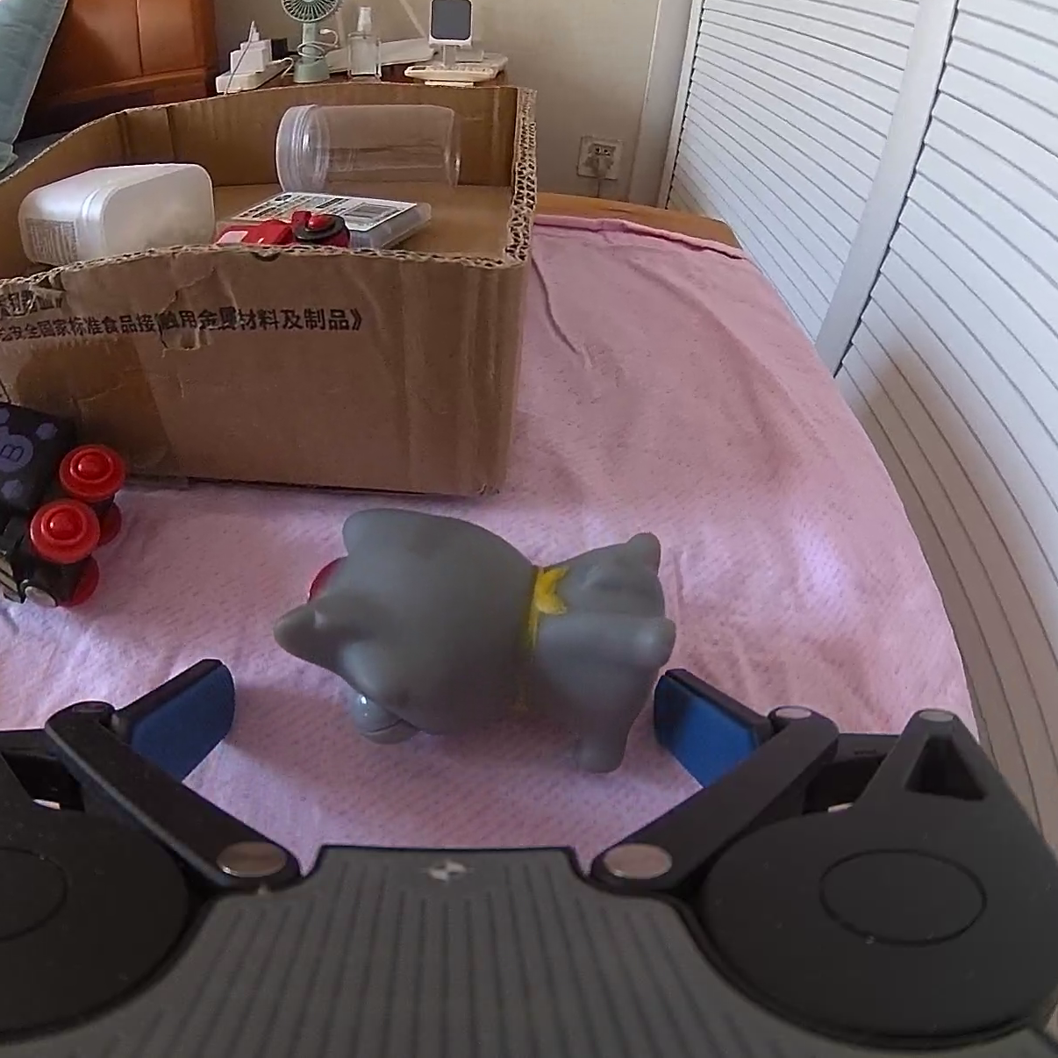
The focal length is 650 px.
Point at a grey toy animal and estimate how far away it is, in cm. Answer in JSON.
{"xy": [487, 629], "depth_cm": 12.1}
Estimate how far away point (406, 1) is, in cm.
91.0
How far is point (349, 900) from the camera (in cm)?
5.1
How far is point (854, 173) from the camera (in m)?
0.493
